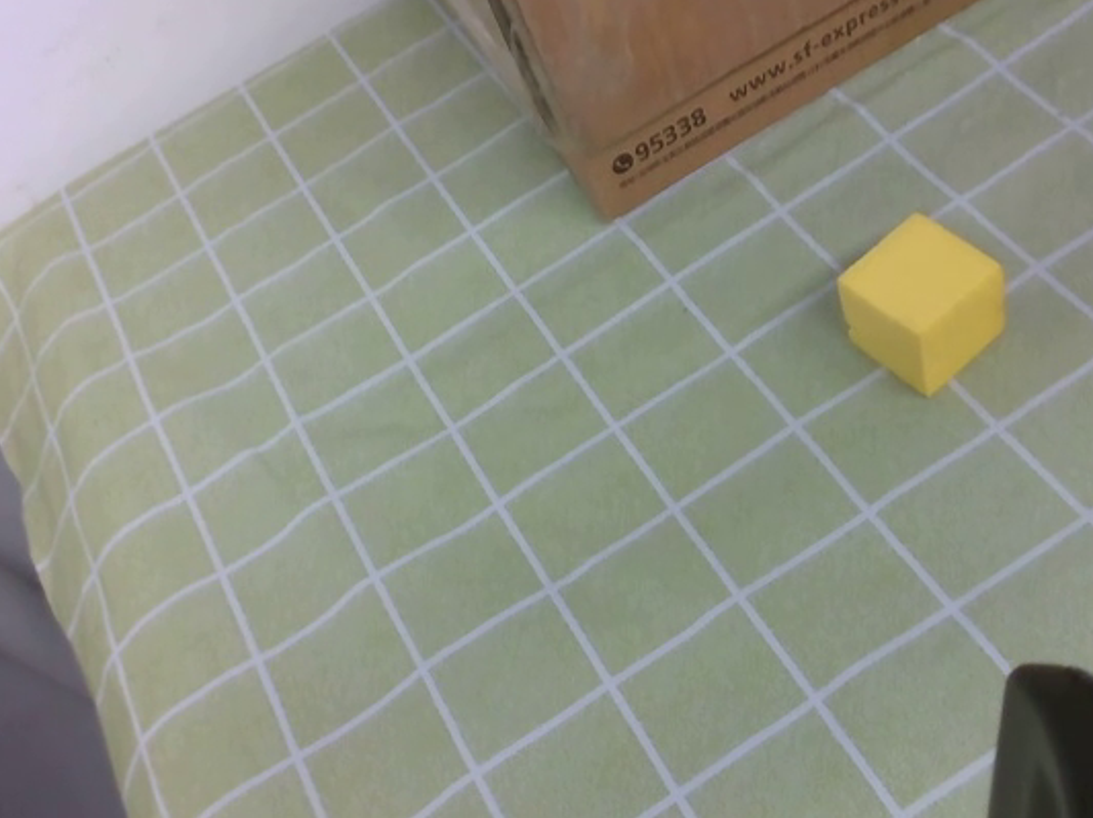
Q: Could you tell me whether the yellow foam cube near (921, 298) would fit into a gap 0.1 m wide?
(a) Yes
(b) No
A: (a) Yes
Q: What depth would a depth sensor at the camera report for the yellow foam cube near (921, 298)?
(a) 0.838 m
(b) 0.381 m
A: (b) 0.381 m
